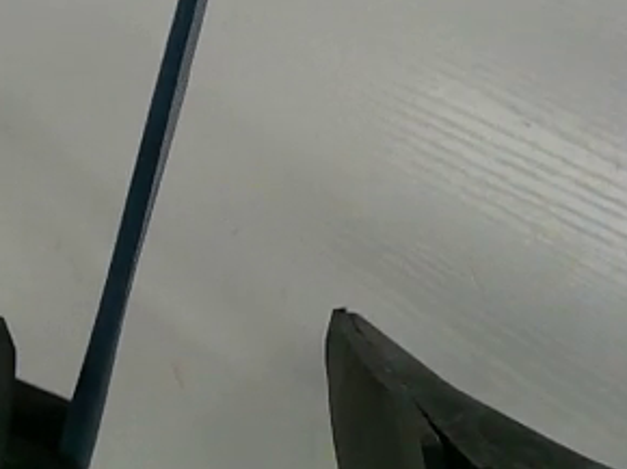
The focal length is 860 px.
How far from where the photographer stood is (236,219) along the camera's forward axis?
36.2 cm

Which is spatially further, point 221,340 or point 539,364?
point 221,340

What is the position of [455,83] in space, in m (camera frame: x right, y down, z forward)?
(0.050, -0.055, 0.320)

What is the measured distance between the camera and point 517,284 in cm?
29.6

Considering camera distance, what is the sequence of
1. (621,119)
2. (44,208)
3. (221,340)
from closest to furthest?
(621,119)
(221,340)
(44,208)

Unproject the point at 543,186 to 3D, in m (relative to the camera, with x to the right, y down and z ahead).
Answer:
(0.076, -0.016, 0.297)

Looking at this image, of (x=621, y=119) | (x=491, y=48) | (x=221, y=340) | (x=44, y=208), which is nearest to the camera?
(x=621, y=119)

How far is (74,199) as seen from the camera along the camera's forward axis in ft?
1.364

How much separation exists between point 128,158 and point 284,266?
0.347 feet

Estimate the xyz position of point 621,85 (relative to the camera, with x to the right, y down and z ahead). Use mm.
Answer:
(98, -48, 289)

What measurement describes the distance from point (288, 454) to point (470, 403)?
235 millimetres

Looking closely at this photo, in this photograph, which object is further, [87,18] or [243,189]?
[87,18]

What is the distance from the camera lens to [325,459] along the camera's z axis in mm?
321

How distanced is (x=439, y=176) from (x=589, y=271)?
6.2 centimetres

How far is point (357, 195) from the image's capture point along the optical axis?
33.3cm

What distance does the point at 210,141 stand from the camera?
0.376 m

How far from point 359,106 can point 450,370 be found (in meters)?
0.107

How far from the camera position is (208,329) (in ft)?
1.181

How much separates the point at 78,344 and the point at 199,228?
0.086m

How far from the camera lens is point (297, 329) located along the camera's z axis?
33.7 centimetres

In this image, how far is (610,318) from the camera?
0.915ft

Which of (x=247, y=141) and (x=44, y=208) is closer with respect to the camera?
(x=247, y=141)

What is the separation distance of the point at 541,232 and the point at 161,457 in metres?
0.183
